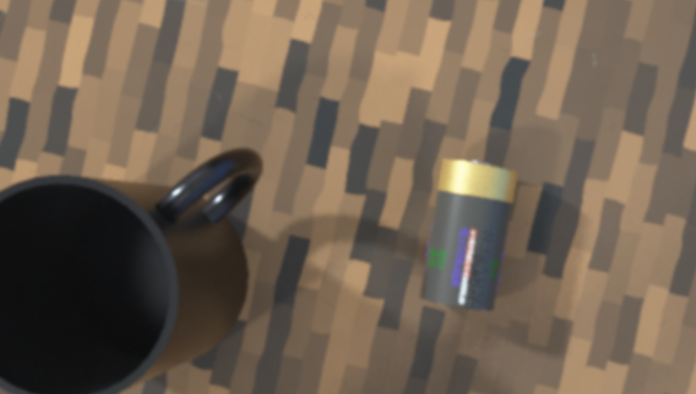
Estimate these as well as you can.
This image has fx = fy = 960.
Tell me the distance from the camera to point 253,2. Answer in a sentence.
Answer: The range from the camera to point 253,2 is 446mm.
What's the camera depth reading for the battery at 469,234? Answer in a sentence.
Answer: The distance between the lens and the battery at 469,234 is 396mm.
Please give distance of the battery at 469,234 from the mug at 99,280. Answer in a sentence.
Answer: The mug at 99,280 lies at a distance from the battery at 469,234 of about 170mm.
How far off is point 15,318 from whoever took this picture? Answer in a sentence.
Answer: The camera is separated from point 15,318 by 395mm.
Report the depth value at the mug at 99,280. Answer in a sentence.
Answer: Seen from the camera, the mug at 99,280 lies at a depth of 449mm.
How much distance separates the camera from point 433,343? Answer in a sentence.
Answer: The range from the camera to point 433,343 is 430mm.
What's the distance to point 550,94 from the camera position? Answer in a sentence.
Answer: The distance from the camera to point 550,94 comes out to 425mm.
